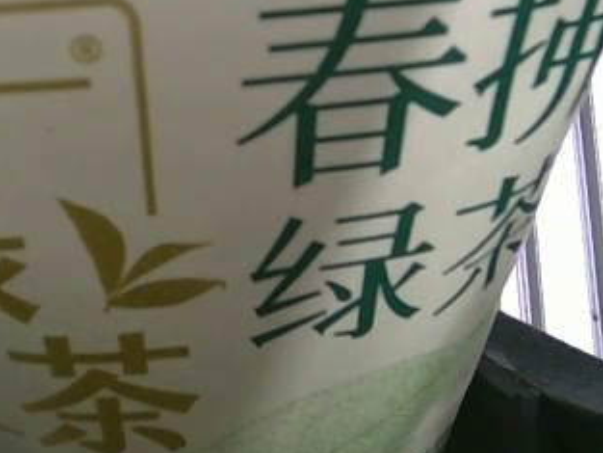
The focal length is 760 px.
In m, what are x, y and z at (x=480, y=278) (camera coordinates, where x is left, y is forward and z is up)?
(-0.016, 0.070, -0.004)

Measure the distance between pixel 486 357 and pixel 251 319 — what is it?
0.041m

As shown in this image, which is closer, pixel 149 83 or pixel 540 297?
pixel 149 83

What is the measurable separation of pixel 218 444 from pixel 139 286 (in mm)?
21

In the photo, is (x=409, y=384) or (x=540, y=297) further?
(x=540, y=297)

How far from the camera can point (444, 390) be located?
0.265 ft

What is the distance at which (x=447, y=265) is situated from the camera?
2.59 inches

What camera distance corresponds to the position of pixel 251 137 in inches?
2.01

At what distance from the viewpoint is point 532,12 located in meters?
0.051

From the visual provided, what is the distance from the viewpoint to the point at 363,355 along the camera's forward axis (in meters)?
0.069

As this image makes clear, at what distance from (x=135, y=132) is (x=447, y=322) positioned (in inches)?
1.43

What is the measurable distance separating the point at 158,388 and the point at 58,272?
0.049ft

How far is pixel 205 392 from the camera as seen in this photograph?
0.217 ft

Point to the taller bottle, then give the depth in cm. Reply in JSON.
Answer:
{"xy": [191, 174], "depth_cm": 5.2}

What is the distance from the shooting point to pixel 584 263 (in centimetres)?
35.8

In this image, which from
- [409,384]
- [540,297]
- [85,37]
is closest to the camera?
[85,37]

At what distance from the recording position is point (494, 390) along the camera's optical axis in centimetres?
8.5

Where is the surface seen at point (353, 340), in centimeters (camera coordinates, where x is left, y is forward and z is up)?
(-0.4, 6.7, -1.0)
